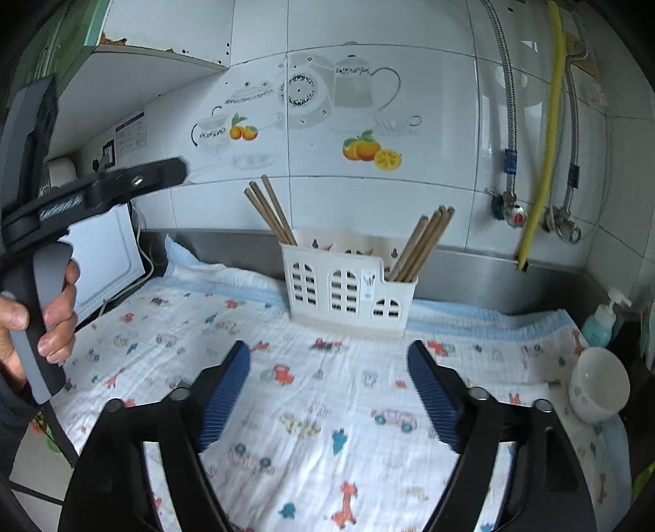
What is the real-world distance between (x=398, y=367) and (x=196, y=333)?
1.080 ft

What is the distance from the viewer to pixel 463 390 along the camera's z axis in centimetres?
6.9

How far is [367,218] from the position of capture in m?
0.435

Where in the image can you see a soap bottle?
(602, 323)

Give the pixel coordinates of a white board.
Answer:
(105, 262)

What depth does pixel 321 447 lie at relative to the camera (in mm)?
225

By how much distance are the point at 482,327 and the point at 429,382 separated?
386 mm

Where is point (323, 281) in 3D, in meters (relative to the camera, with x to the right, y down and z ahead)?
(-0.005, 0.005, 0.353)

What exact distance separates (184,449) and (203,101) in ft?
1.898

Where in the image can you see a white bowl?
[600, 385]

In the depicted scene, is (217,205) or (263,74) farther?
(217,205)

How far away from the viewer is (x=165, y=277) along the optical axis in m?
0.558

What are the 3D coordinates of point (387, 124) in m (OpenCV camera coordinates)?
(0.098, -0.250, 0.347)

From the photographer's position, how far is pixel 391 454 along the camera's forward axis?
0.214 metres

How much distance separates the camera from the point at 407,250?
0.278 m

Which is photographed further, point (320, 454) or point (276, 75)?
point (276, 75)

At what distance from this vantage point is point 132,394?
0.256 meters

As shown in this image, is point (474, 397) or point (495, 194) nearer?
point (474, 397)

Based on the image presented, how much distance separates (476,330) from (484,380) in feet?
0.375

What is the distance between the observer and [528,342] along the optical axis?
32.9cm
